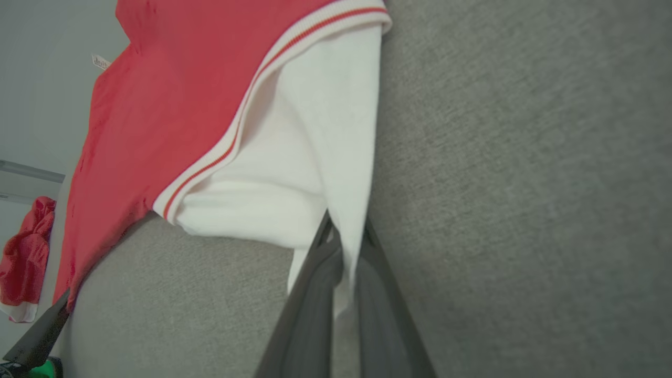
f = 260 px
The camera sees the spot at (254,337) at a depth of 0.117 m.
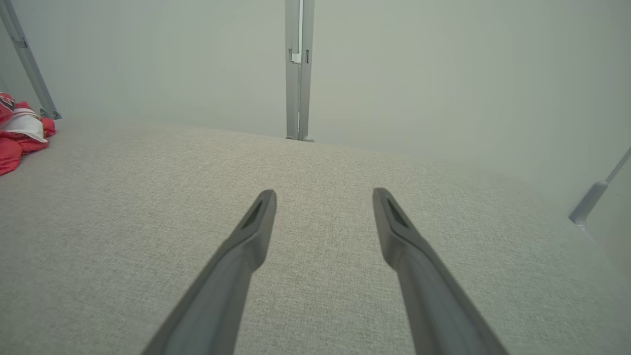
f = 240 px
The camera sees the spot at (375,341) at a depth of 0.179 m.
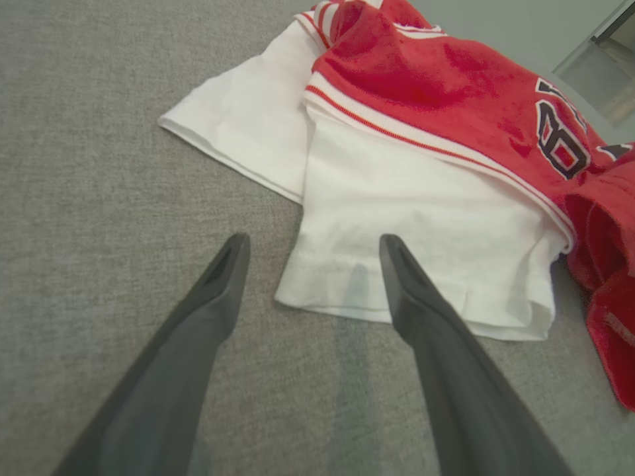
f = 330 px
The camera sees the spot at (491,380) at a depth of 0.064 m.
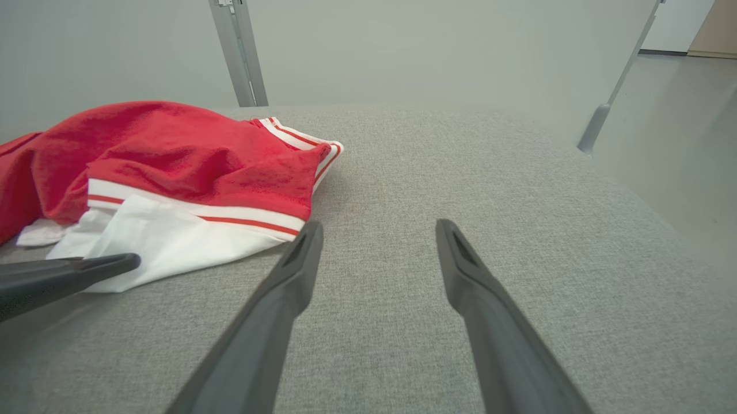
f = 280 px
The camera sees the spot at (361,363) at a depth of 0.149 m.
